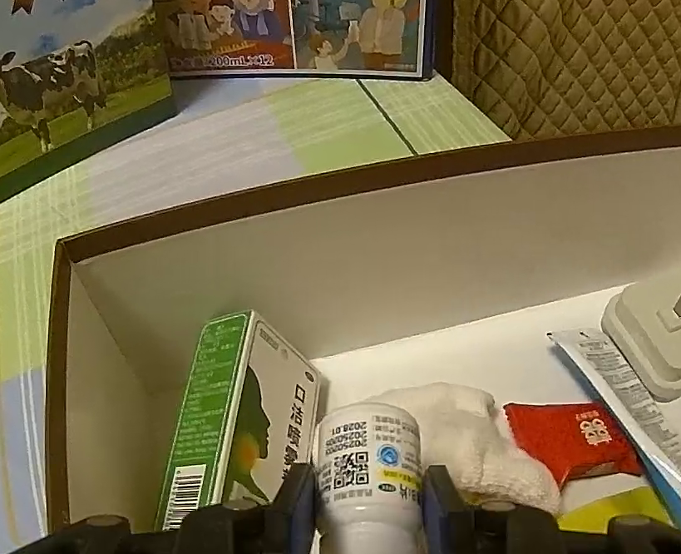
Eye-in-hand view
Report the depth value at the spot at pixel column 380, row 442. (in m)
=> 0.144
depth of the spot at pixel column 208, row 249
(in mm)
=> 241
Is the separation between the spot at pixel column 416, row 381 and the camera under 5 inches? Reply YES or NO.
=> NO
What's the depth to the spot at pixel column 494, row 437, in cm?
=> 23.2
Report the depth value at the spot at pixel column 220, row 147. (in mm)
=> 438
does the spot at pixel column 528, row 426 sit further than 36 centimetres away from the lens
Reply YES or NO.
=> NO
